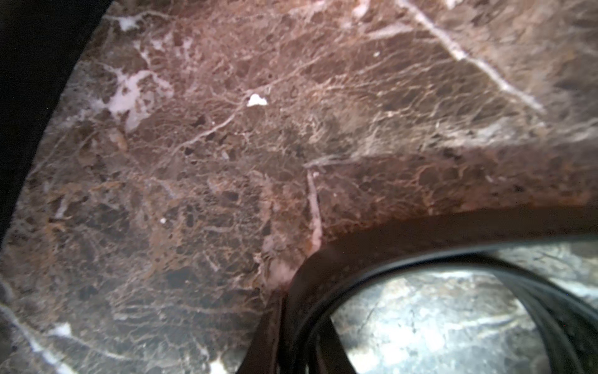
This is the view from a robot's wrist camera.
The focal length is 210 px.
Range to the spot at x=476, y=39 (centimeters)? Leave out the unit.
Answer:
8.1
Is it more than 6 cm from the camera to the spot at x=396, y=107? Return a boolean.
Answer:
True
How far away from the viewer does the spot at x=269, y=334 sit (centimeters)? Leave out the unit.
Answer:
6.9
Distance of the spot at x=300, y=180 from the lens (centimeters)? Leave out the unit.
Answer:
8.8
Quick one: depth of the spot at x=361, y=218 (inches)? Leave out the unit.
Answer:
3.4
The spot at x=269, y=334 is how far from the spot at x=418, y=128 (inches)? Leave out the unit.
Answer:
3.5
